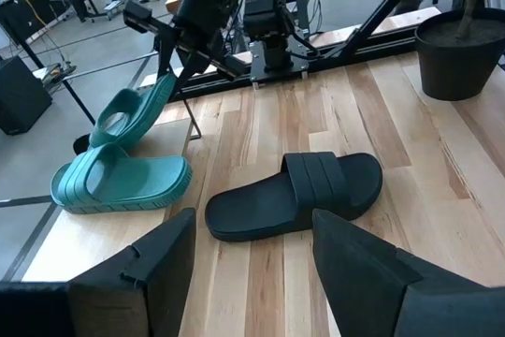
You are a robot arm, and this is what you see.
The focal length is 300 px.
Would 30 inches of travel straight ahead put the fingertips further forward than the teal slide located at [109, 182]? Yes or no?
yes
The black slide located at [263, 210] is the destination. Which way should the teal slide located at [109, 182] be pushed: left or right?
right
